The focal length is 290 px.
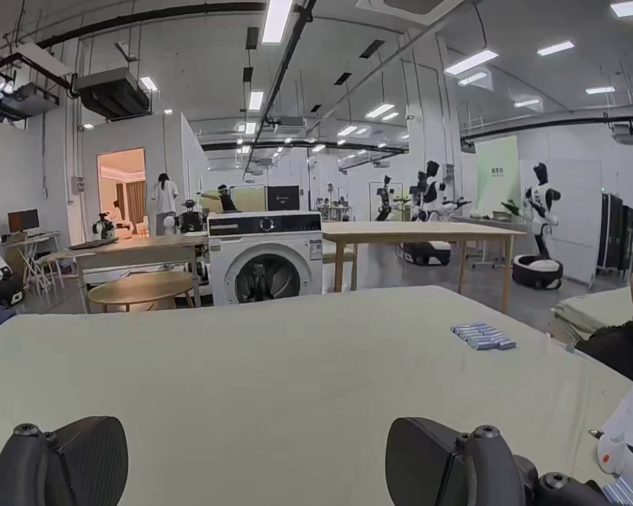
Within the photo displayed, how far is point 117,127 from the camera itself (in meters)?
4.951

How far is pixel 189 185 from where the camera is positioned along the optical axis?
20.444ft

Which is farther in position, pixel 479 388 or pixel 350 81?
pixel 350 81

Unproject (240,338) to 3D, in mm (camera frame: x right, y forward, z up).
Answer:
(-185, 683, -212)

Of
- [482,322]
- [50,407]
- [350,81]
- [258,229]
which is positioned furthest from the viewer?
[350,81]

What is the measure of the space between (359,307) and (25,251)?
4.840 m

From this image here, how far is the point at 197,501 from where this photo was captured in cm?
22.9

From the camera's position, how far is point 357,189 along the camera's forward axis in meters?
8.008

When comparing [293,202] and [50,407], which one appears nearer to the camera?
[50,407]

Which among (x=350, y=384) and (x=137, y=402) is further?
(x=350, y=384)

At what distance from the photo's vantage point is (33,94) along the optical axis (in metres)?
2.898

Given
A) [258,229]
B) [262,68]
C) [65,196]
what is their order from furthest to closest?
1. [262,68]
2. [65,196]
3. [258,229]

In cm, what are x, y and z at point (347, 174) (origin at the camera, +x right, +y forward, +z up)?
(91.3, 813.0, 220.1)

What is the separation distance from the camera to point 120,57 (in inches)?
207.29

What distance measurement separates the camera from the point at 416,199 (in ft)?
16.952

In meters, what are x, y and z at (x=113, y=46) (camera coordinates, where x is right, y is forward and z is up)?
(-4.338, 4.683, 5.116)

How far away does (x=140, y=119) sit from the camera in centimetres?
510.4

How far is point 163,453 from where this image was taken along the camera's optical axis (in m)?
0.293

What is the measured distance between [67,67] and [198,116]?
5.347 metres

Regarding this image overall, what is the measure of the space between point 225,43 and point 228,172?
142.01 inches

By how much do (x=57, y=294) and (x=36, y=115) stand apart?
13.763 feet

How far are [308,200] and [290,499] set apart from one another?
8.065 meters

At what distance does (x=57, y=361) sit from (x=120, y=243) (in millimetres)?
1193
